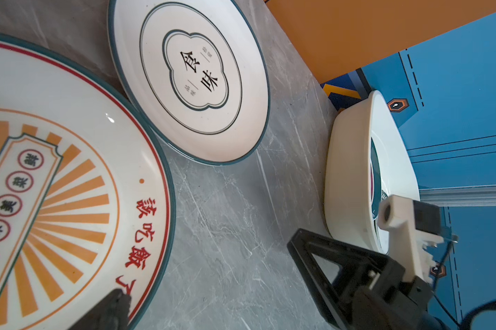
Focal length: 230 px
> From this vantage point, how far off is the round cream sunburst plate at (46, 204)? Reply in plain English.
It's roughly 15.7 centimeters from the lens.
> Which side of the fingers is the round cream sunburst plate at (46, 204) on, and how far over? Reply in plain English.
Something like 12.9 centimeters left.
